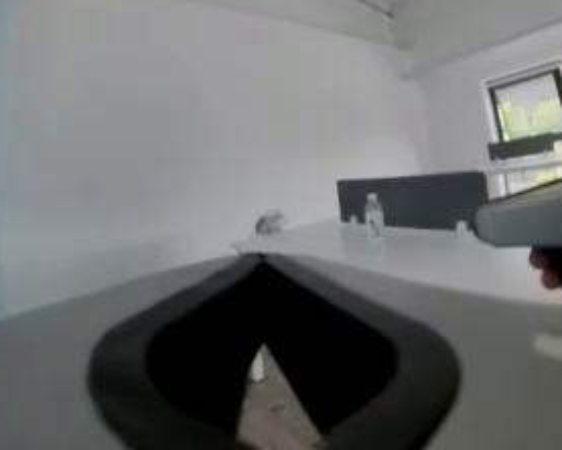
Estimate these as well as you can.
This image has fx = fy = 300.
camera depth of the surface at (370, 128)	3.00 m
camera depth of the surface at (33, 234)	1.45 m
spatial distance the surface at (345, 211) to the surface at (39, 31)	2.06 m
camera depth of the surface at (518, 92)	2.93 m
